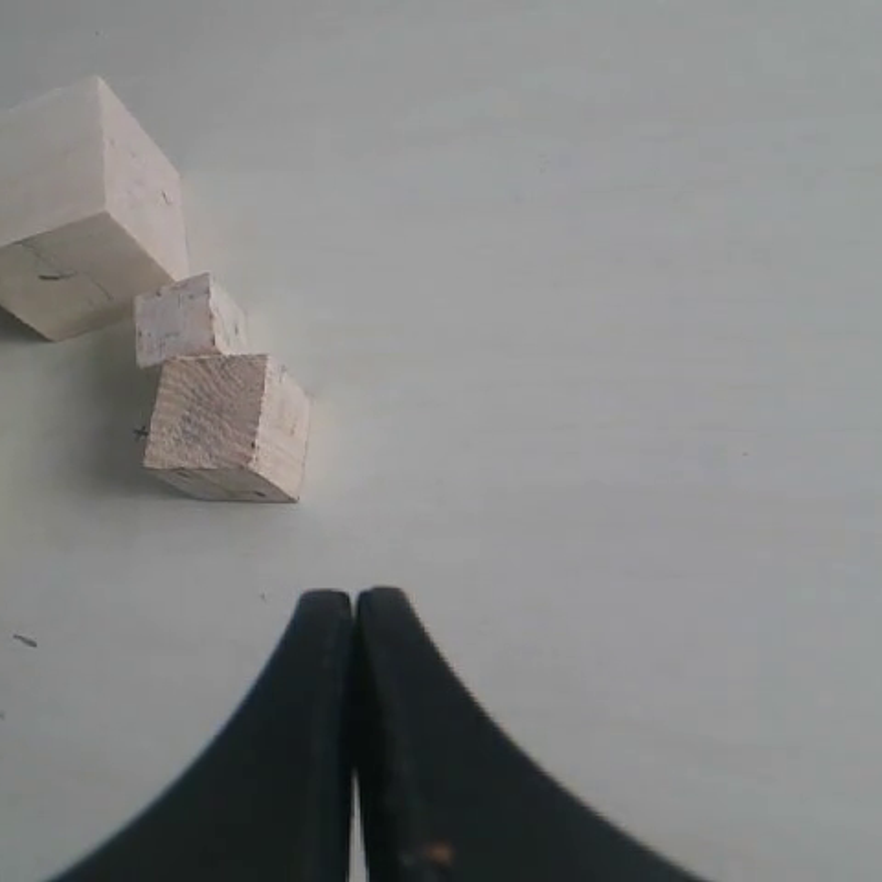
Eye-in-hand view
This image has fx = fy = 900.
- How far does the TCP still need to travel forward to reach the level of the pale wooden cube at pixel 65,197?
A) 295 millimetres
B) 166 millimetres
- A) 295 millimetres
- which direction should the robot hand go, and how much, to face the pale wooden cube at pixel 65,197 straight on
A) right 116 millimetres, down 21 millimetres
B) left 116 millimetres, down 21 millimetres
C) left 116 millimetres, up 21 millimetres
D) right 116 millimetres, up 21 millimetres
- C) left 116 millimetres, up 21 millimetres
